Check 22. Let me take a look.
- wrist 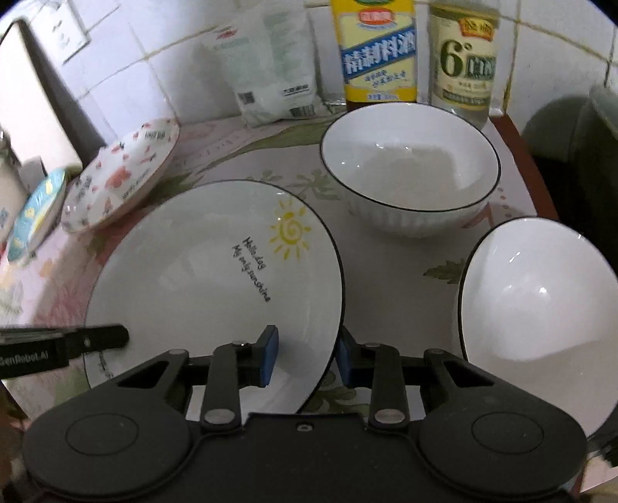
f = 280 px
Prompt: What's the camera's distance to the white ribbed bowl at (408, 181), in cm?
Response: Around 21.0 centimeters

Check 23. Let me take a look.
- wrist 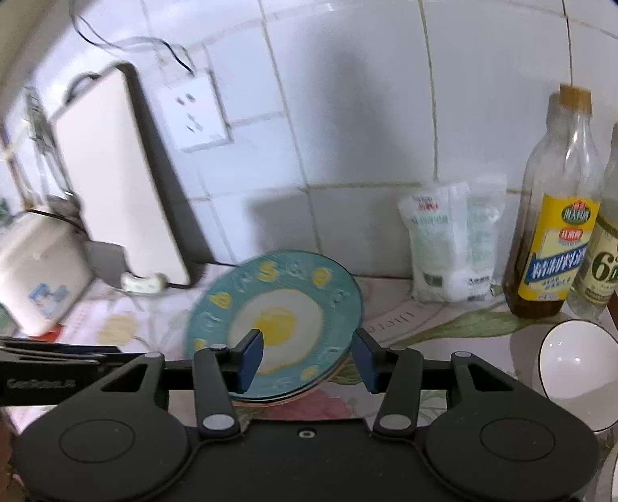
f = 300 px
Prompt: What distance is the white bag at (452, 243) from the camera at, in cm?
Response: Around 28.8 centimeters

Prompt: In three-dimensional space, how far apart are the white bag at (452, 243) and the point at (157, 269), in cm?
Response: Around 44.4 centimeters

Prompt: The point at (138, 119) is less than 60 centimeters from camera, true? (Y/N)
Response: Y

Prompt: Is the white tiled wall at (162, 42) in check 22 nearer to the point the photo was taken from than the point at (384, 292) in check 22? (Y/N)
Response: N

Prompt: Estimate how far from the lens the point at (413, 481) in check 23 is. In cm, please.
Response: Around 3.8 centimeters

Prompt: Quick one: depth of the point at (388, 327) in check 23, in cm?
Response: Around 32.5 centimeters

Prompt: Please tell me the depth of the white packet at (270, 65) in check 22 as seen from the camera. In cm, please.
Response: Around 24.4 centimeters

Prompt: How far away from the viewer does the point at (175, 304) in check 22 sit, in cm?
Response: Around 20.5 centimeters

